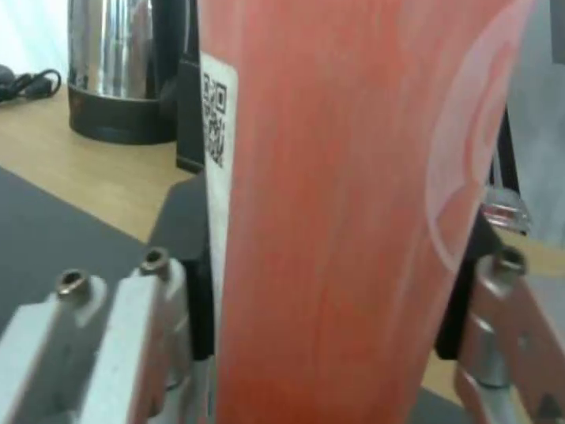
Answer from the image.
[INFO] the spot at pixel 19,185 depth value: 33.8cm
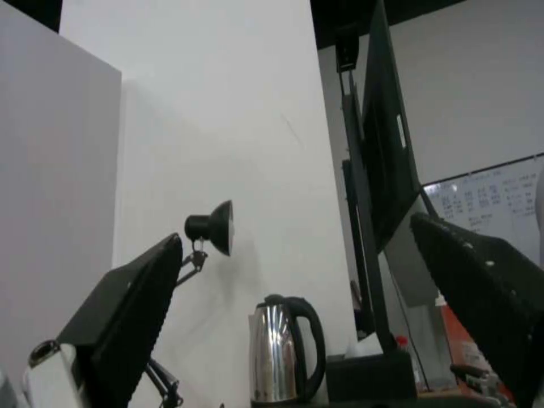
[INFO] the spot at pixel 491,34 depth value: 260.7cm
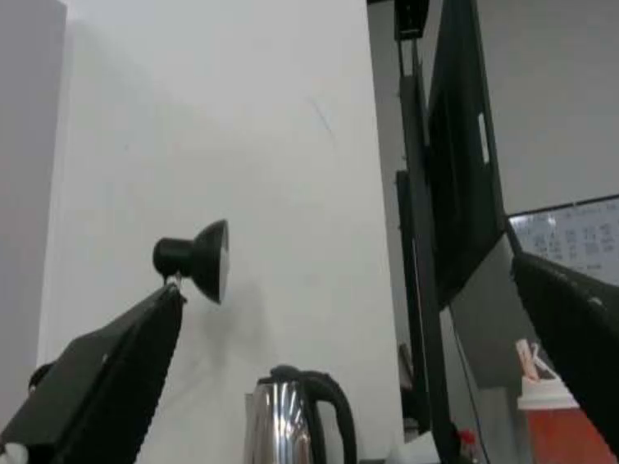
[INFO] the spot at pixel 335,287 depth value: 80.4cm
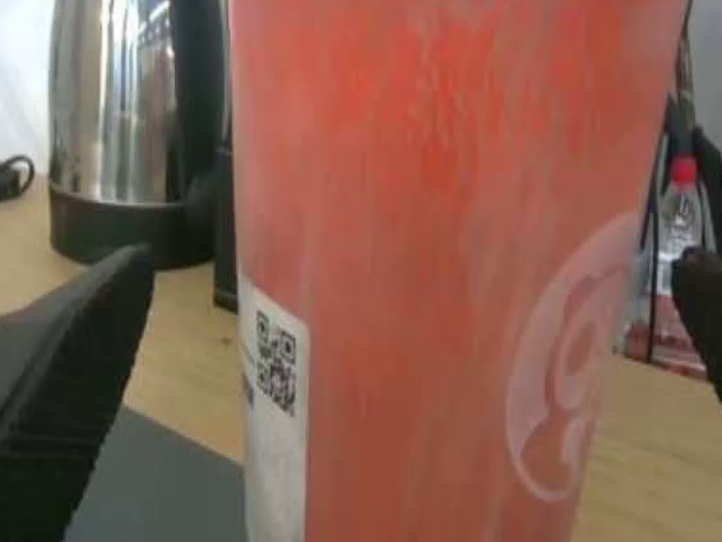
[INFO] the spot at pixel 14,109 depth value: 76.4cm
